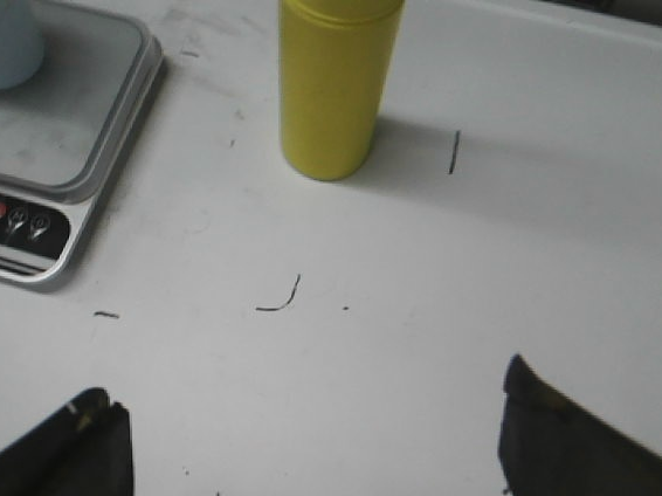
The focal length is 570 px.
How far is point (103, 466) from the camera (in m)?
0.103
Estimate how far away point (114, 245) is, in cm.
37.3
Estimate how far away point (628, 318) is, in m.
0.368
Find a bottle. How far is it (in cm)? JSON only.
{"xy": [336, 41], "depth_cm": 27.7}
